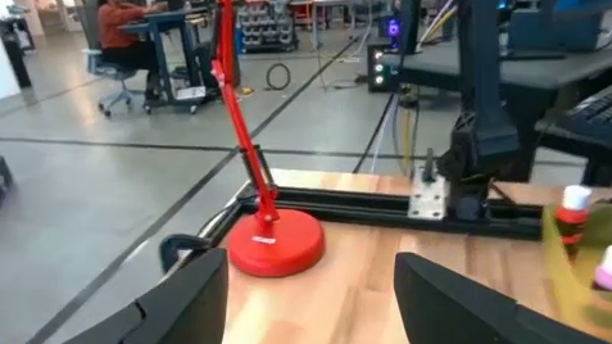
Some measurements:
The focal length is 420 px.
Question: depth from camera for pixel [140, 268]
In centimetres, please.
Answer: 194.3 centimetres

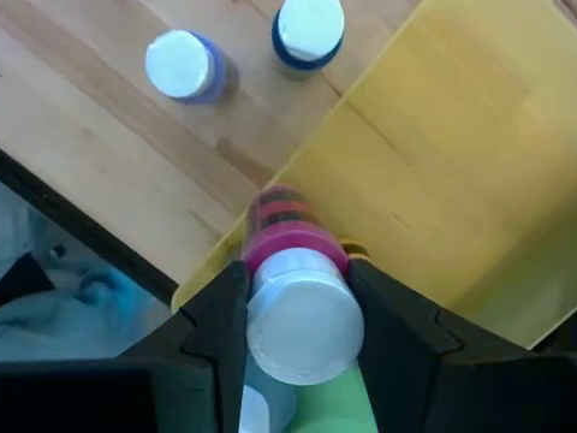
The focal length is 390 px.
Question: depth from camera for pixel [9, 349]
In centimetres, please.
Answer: 54.5 centimetres

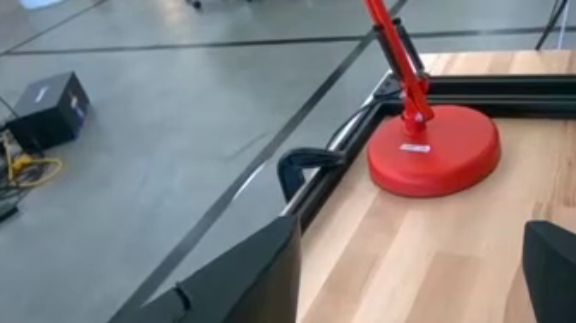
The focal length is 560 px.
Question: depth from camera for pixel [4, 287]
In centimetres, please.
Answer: 217.0 centimetres

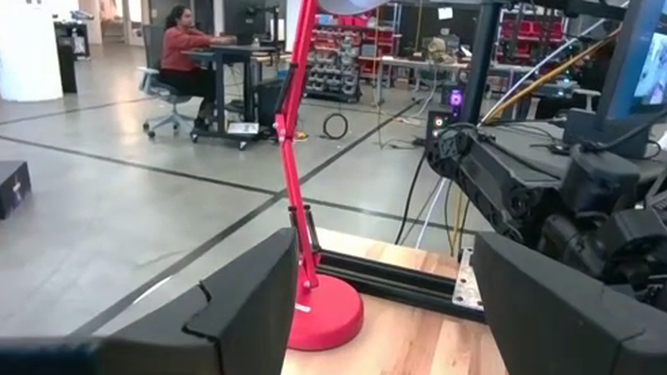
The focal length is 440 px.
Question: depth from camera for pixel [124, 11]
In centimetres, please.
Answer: 584.2 centimetres

